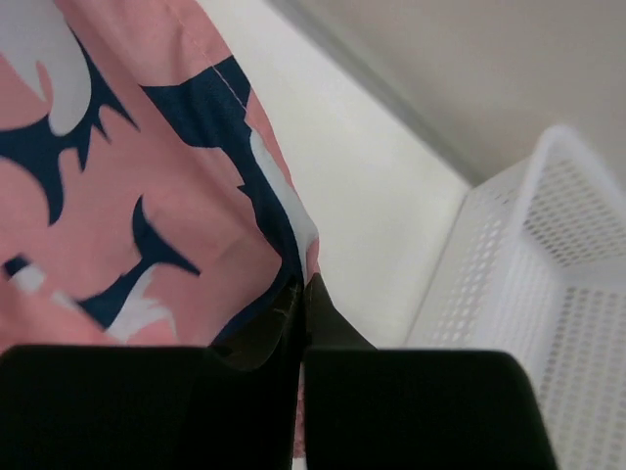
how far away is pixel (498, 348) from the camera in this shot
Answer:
about 0.419 meters
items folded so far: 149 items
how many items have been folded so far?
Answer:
149 items have been folded so far.
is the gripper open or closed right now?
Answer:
closed, pinching some cloth
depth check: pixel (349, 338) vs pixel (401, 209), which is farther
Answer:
pixel (401, 209)
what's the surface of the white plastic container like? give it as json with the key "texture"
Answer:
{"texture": "a grid of small holes"}
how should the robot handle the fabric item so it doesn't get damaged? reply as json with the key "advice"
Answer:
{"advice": "keep a firm grip on the cloth, lift it slowly and avoid yanking it or letting it snag"}
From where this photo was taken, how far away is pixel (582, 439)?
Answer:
about 0.388 meters
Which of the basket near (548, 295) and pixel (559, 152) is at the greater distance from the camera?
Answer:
the basket near (548, 295)
